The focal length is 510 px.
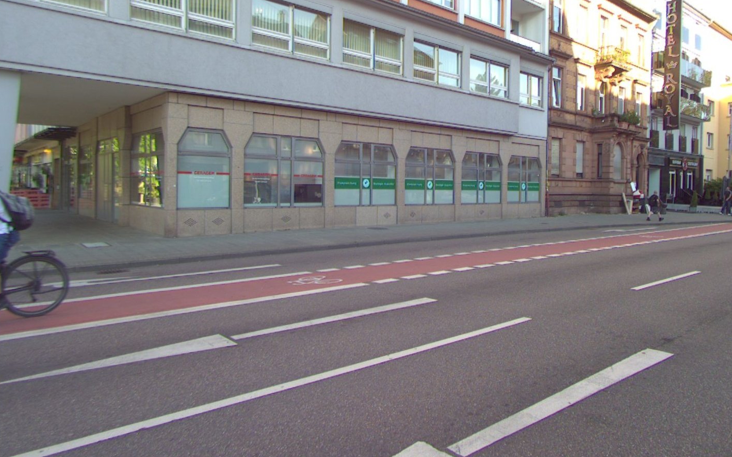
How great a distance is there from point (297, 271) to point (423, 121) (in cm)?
1227

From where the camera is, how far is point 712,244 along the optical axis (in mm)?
14476

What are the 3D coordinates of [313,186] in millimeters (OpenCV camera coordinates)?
(-1776, -1389, 17658)

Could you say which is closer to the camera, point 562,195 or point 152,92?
point 152,92

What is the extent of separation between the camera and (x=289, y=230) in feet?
54.5

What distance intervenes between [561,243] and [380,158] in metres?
7.92

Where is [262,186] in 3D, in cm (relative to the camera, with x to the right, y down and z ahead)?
(-345, -138, 1728)

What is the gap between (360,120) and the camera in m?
18.5

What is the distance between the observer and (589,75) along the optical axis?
94.6ft

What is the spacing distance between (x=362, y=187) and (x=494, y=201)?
26.1ft

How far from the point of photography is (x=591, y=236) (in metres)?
17.3

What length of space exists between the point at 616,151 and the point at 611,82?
183 inches

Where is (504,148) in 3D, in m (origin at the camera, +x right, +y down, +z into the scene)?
(6.65, -3.71, 24.01)

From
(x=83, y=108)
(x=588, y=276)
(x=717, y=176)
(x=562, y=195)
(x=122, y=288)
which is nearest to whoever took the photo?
(x=122, y=288)

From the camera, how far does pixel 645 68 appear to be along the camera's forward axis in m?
33.3

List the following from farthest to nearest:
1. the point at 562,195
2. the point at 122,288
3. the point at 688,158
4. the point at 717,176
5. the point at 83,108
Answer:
the point at 717,176 > the point at 688,158 > the point at 562,195 > the point at 83,108 > the point at 122,288

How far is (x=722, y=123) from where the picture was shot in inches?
1717

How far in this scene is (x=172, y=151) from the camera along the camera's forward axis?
1450cm

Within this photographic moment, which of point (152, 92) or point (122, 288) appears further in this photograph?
point (152, 92)

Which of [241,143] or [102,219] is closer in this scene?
[241,143]

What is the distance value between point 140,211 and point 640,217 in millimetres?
23665

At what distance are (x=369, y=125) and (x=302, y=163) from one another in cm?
319

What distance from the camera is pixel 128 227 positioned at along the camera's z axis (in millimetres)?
16652
